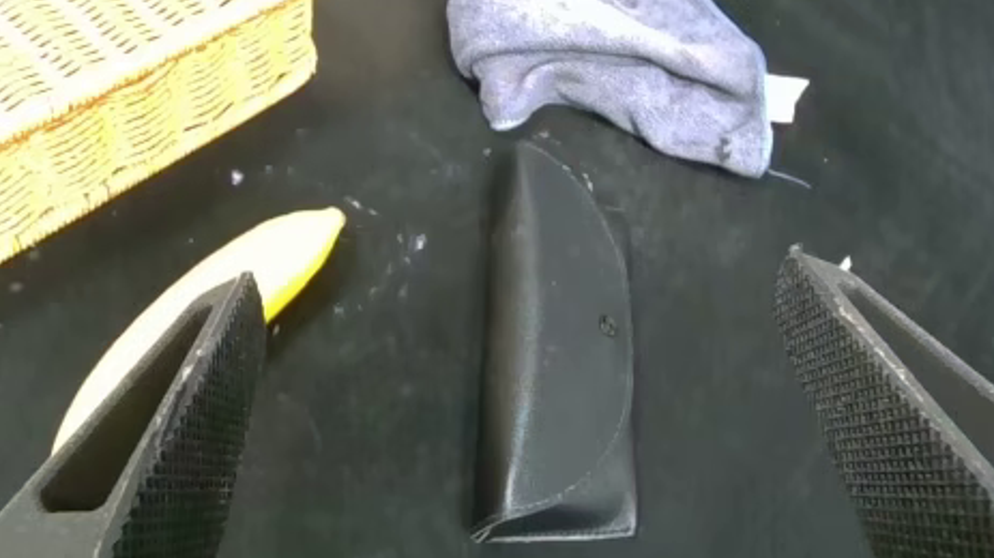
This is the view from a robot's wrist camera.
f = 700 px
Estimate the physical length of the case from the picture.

It's 6.7 inches long.

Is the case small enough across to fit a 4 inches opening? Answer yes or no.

Yes.

